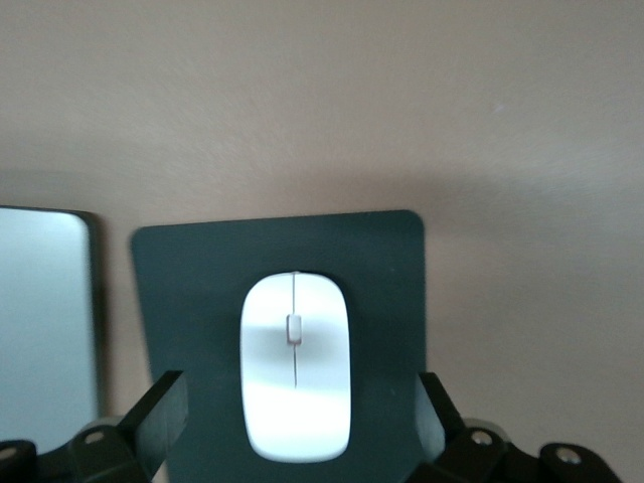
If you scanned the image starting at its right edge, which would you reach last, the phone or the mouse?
the phone
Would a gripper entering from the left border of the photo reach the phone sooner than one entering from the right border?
yes
